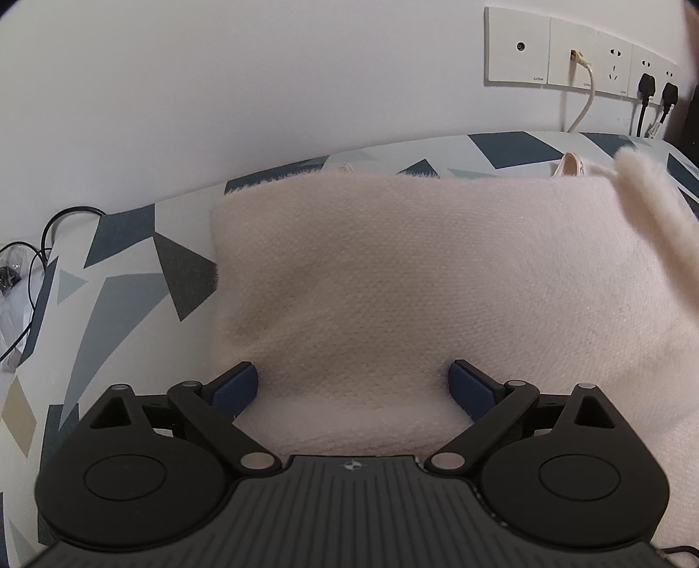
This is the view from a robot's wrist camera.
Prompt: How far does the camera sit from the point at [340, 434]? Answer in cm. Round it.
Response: The depth is 12 cm.

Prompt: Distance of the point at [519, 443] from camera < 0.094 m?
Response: yes

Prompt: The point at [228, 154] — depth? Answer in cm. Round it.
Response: Roughly 31 cm.

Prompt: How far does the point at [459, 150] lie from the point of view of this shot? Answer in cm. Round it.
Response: The depth is 30 cm.

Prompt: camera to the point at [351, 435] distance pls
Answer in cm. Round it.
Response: Approximately 12 cm.

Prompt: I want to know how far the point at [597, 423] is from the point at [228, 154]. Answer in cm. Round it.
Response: Roughly 36 cm.

